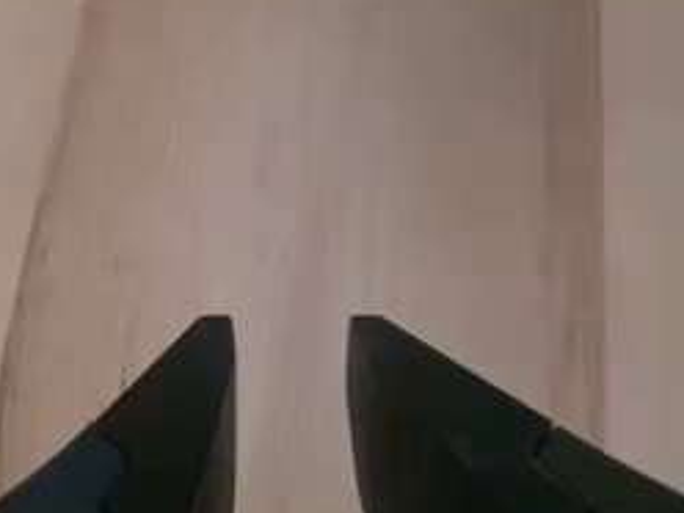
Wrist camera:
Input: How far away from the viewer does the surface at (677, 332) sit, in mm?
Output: Approx. 216 millimetres.
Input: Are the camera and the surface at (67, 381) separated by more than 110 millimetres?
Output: Yes.
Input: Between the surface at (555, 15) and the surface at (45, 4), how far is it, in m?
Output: Approx. 0.139 metres.
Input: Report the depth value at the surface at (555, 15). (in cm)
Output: Approx. 24.3 centimetres.
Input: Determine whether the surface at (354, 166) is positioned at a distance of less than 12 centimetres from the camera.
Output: No.
